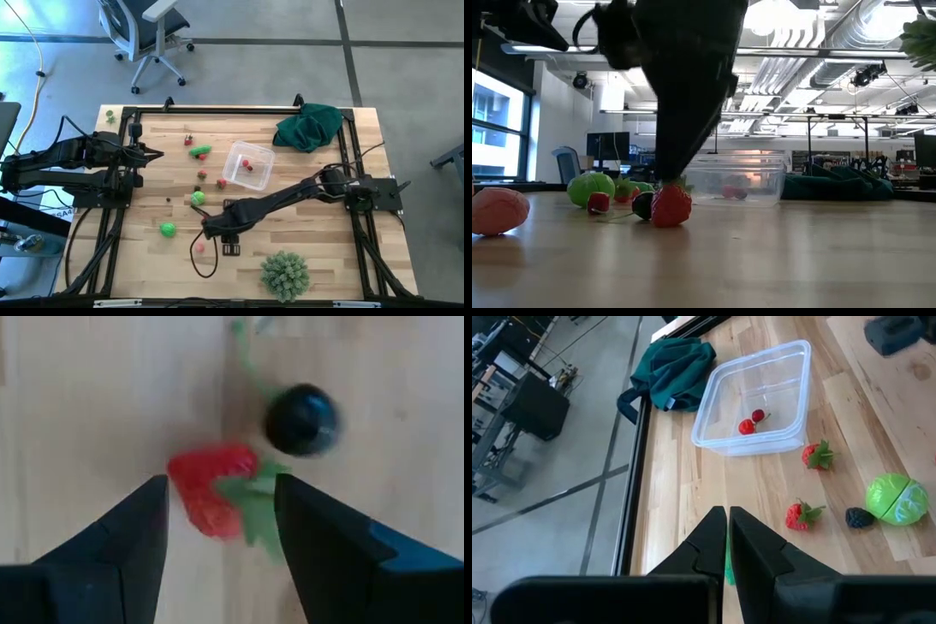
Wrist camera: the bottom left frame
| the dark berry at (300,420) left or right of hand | right |
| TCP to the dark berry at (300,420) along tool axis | 15 millimeters |
